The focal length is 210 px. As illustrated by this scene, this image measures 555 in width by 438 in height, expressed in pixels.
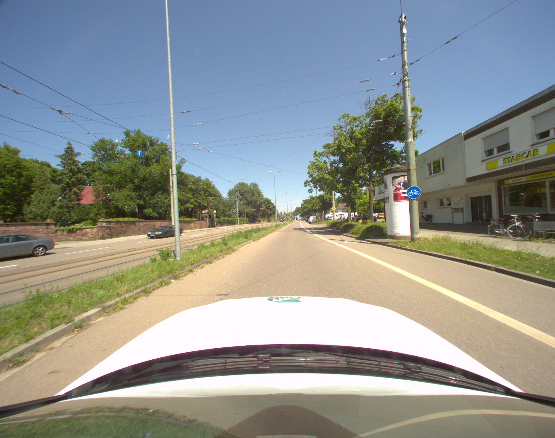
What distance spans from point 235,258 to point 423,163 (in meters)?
20.4

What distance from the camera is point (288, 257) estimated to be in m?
8.15

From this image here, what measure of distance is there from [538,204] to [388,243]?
12979 mm

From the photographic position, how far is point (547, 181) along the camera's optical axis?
11824 mm

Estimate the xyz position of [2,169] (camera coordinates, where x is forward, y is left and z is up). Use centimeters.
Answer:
(3657, 4904, 841)

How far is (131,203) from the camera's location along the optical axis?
35.5 metres

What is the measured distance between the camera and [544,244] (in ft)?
24.0

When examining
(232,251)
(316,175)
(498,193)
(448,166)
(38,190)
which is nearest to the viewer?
(232,251)

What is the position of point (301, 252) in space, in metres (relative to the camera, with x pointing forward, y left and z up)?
(9.14, -0.90, -1.53)

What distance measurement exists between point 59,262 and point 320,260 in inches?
475

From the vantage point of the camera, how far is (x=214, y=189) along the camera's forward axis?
48.5 metres

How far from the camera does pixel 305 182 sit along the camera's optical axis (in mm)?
26786

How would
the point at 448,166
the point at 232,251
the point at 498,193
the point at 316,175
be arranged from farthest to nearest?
the point at 316,175
the point at 448,166
the point at 498,193
the point at 232,251

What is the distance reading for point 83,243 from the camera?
19.2 m

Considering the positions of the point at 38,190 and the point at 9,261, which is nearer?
the point at 9,261

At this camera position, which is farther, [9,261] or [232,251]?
[9,261]

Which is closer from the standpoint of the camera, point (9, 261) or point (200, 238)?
point (9, 261)

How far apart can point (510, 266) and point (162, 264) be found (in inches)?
383

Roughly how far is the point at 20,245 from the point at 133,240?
10440mm

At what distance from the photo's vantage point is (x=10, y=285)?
599cm

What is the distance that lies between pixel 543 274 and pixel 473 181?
13608mm

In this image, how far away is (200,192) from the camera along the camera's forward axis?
1879 inches

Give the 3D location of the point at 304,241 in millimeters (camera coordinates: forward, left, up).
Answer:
(13317, -1465, -1533)
